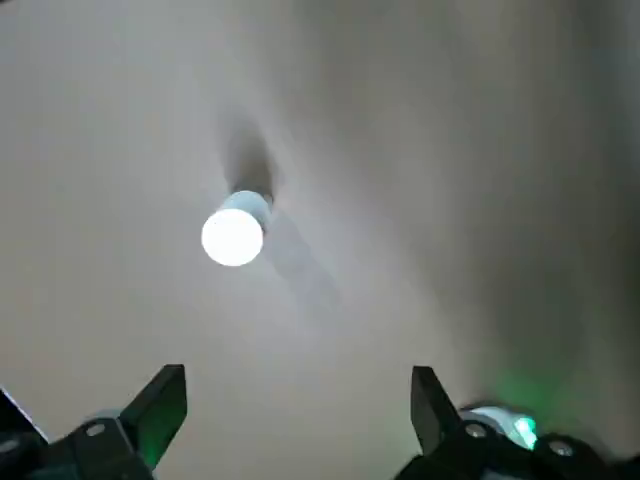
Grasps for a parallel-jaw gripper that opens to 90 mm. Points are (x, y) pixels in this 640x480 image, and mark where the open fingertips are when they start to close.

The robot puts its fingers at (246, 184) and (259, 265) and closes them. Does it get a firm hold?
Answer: Yes

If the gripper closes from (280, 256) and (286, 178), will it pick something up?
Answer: No

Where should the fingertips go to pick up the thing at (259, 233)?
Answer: [[203, 210], [271, 246]]

